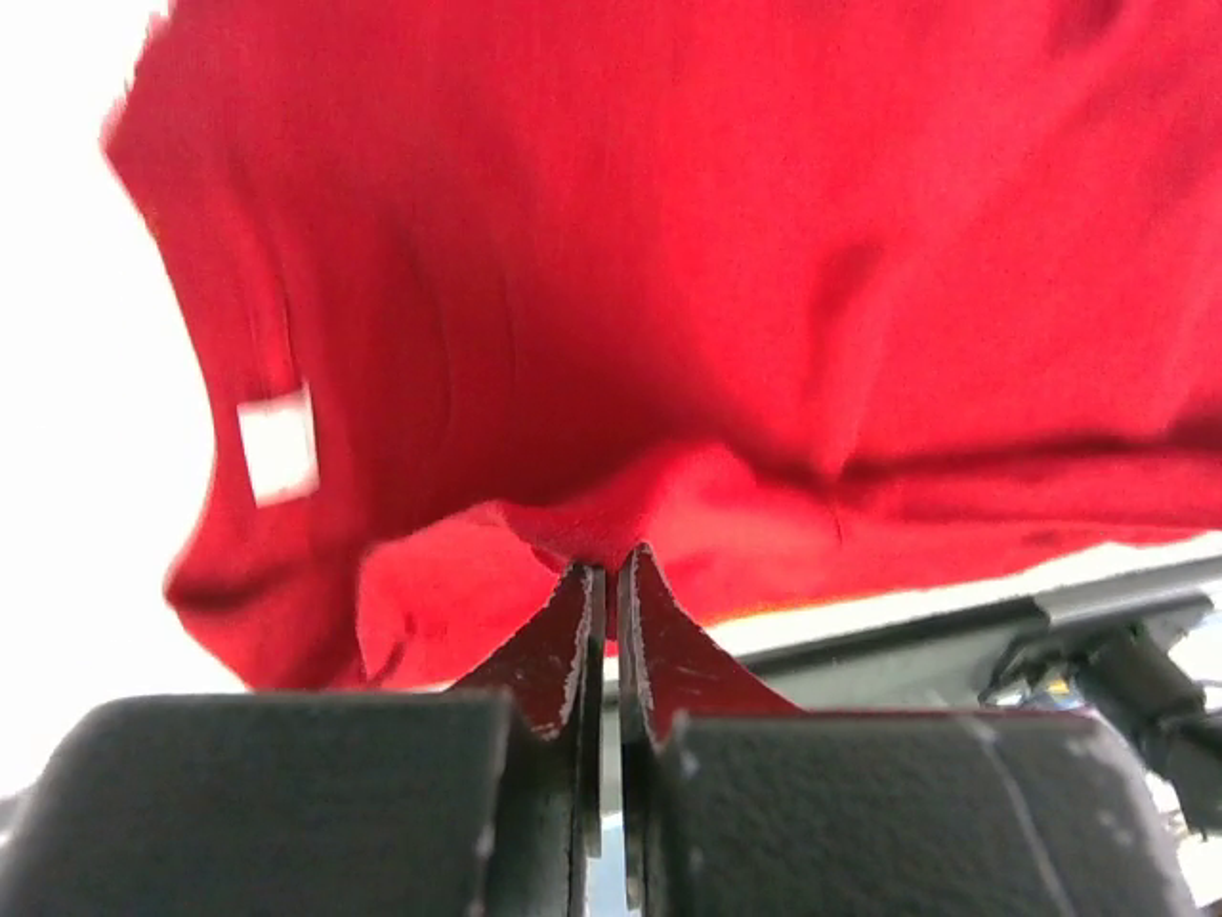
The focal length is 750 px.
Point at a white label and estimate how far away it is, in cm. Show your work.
Location: (277, 428)
Endpoints: (244, 455), (314, 441)
Apparent span = √((314 - 244)² + (455 - 441)²) = 71 px
Real span ≈ 2.0 cm
Distance = focal length × real span / apparent span = 750 × 2.0 / 71 = 21.1 cm
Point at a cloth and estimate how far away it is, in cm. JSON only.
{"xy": [821, 300], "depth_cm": 25.5}
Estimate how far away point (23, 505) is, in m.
0.21
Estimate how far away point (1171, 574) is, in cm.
51.3
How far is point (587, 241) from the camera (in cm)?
21.5
